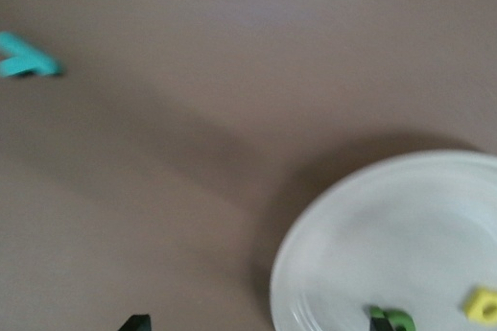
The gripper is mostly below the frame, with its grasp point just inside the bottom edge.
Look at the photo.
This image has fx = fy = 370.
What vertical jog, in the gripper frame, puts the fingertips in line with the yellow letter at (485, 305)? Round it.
down by 1 in
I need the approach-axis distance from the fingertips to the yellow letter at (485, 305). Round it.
3 in
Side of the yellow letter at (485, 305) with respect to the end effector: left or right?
right
